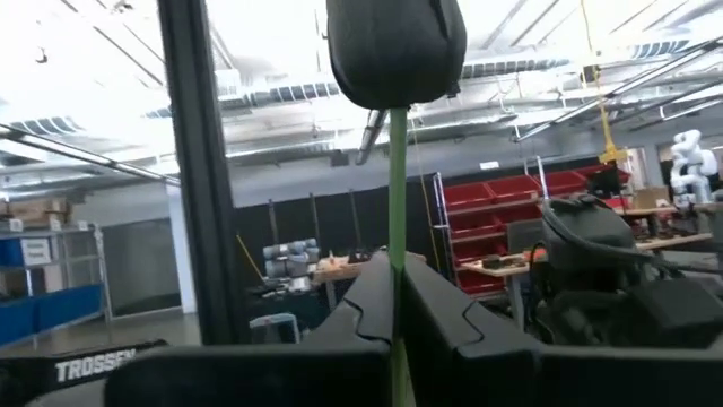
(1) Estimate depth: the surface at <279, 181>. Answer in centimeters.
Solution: 461.6 cm
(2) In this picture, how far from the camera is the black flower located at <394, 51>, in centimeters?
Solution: 8.5 cm
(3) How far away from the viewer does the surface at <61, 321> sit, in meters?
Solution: 3.018 m
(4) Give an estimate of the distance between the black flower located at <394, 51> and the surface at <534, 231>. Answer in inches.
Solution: 169.7 in
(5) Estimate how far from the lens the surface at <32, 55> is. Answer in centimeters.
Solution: 279.6 cm
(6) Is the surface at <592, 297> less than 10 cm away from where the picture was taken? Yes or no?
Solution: no
